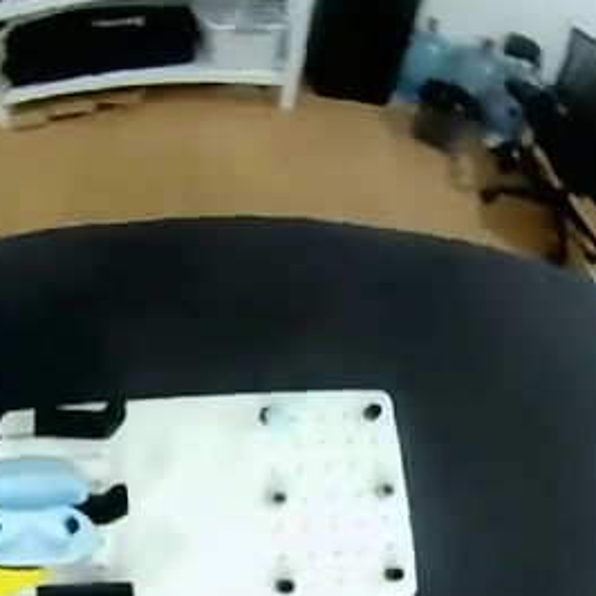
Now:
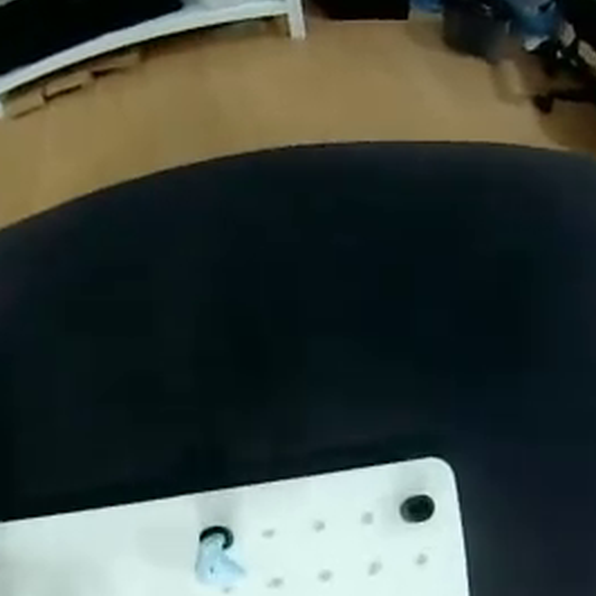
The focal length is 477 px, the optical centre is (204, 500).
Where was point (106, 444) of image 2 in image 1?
[198, 365]
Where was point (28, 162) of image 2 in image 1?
[25, 176]
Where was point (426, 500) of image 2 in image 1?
[377, 407]
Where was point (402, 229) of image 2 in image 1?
[370, 278]
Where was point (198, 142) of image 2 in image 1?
[182, 187]
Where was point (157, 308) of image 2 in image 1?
[232, 297]
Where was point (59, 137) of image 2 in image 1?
[57, 159]
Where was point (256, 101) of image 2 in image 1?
[238, 160]
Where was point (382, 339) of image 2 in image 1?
[355, 333]
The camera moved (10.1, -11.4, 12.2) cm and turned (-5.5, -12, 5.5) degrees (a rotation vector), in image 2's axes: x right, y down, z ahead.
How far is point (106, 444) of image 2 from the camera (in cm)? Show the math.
In image 1: (198, 365)
Lens distortion: small
With the camera's turn undone = (198, 365) rotated by (5.5, 12, -5.5) degrees = (285, 307)
Disparity in x = 285 - 106 = 179 px
Pixels from centre = 285 - 204 = 81 px
Depth = (focal length * move right - pixels from centre * move ahead) / disparity = (477 * 10.1 - 81 * 12.2) / 179 = (4817.7 - 988.2) / 179 = 3829.5 / 179 = 21.4 cm
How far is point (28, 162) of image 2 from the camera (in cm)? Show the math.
In image 1: (25, 176)
Lens distortion: too large to triangulate
Depth by eye ~ 116.2 cm
